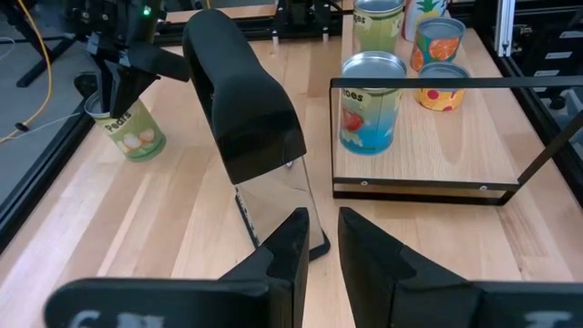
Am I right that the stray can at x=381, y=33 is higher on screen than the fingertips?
yes
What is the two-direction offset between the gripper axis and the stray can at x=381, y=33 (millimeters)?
right 106 mm; up 90 mm
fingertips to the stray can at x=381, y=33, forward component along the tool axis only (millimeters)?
337 mm
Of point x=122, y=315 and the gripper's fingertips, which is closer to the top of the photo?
the gripper's fingertips
